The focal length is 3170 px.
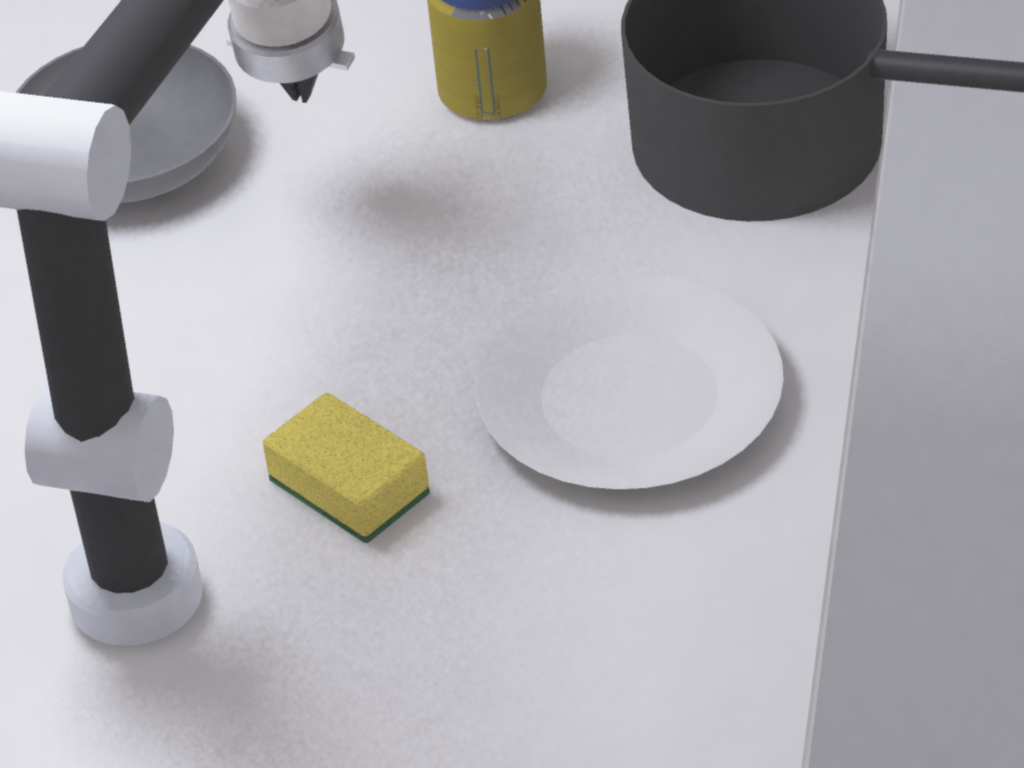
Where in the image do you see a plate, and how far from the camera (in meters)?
(628, 381), 2.274 meters

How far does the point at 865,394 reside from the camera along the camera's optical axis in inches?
130.50

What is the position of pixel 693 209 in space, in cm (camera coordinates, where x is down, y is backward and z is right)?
(-13.2, -240.5, 13.8)

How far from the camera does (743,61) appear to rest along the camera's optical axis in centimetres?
252.6

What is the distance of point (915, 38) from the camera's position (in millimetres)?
3735

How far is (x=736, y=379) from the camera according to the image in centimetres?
226.0

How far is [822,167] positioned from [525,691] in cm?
51.6

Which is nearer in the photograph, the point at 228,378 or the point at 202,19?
the point at 202,19

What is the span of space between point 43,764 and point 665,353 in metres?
0.55

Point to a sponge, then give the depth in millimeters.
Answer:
(346, 467), 2181 millimeters

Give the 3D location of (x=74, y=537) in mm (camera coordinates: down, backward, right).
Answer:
(107, -2208, -305)

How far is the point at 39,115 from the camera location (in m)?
1.89

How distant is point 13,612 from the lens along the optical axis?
2.16m

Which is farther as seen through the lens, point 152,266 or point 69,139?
point 152,266

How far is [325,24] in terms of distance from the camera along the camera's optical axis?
7.502ft

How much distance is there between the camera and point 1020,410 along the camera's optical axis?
328.1 cm

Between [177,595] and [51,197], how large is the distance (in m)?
0.34

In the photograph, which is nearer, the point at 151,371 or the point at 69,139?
the point at 69,139

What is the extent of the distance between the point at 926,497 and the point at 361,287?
1.00 meters
